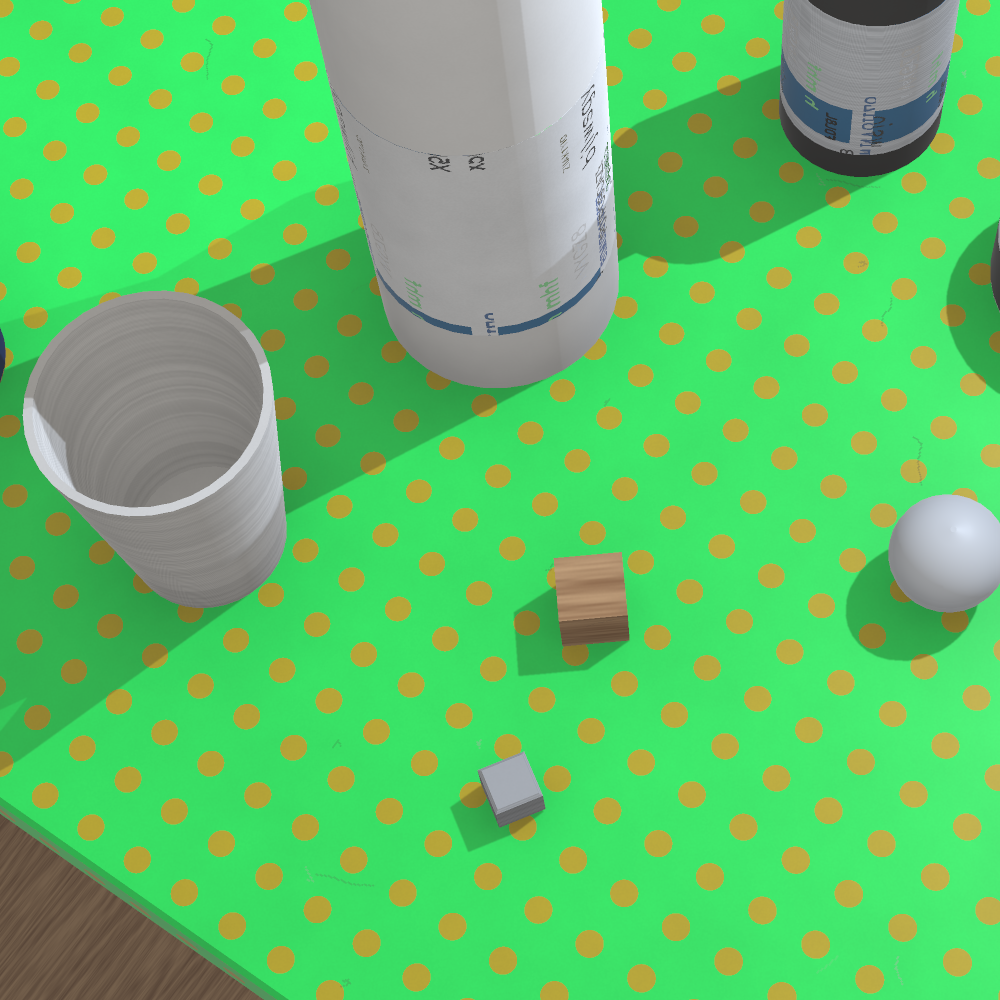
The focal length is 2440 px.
Operator: How distant is the cup seen at (165, 438) from the ball seen at (946, 553)? Give it in inches. Leave out the unit.
Robot: 10.7
Operator: The cube seen at (591, 599) from the block seen at (511, 789), distance? Give it in inches. Leave out the unit.
Robot: 2.8
Operator: Guess how far the cup seen at (165, 438) is from the lens. Give it in inches. Leave out the unit.
Robot: 33.8
Operator: How far is it from the point at (518, 21) over to the point at (537, 254)? Give it in inches. Leave out the unit.
Robot: 5.0
Operator: Could you check if the cube seen at (591, 599) is closer to the camera than 20 in? Reply YES or NO.
Robot: NO
Operator: What's the depth of the ball seen at (946, 553) in this frame? Give it in inches. Leave out the unit.
Robot: 31.7
Operator: Please tell me the depth of the block seen at (511, 789) as seen from the camera. Give it in inches. Leave out the unit.
Robot: 31.7
